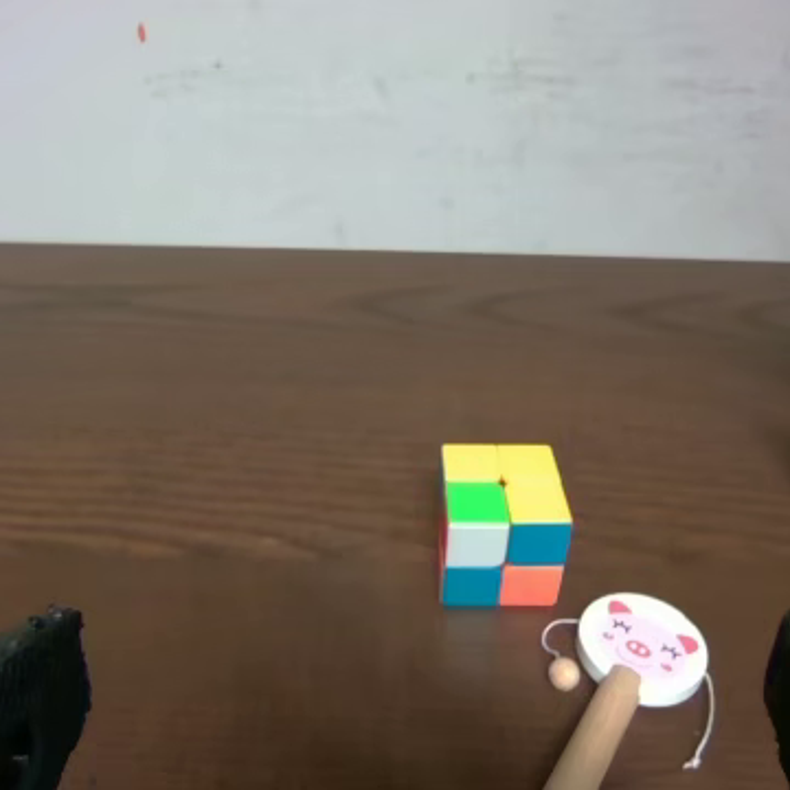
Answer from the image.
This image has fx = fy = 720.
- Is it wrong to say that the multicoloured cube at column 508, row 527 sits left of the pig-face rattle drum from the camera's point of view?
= no
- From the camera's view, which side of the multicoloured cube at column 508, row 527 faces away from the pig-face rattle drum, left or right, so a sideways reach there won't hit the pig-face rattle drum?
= left
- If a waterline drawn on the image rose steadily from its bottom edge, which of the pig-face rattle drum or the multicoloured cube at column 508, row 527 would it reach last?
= the multicoloured cube
